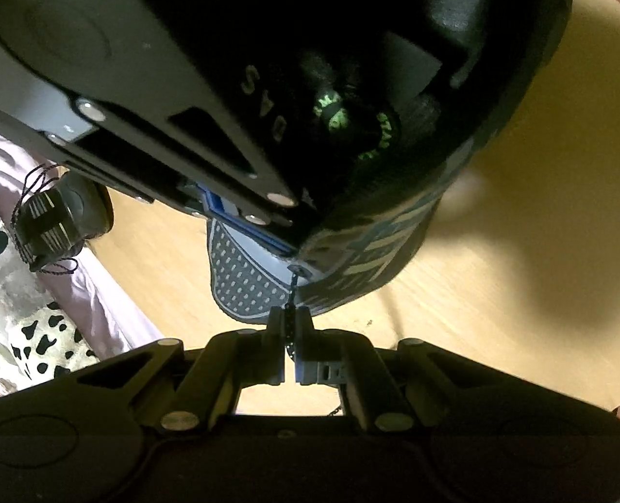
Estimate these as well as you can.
Query: which one is more distant the dark perforated shoe at <246, 279> or the light wooden table at <529, 191>
Result: dark perforated shoe
Query: Depth order question: does the surface at <552, 338> come after the surface at <528, 152> going away from the camera?
Result: Yep
Query: Between the surface at <83, 338> and the surface at <480, 128>, which is nearer the lens?
Result: surface at <480, 128>
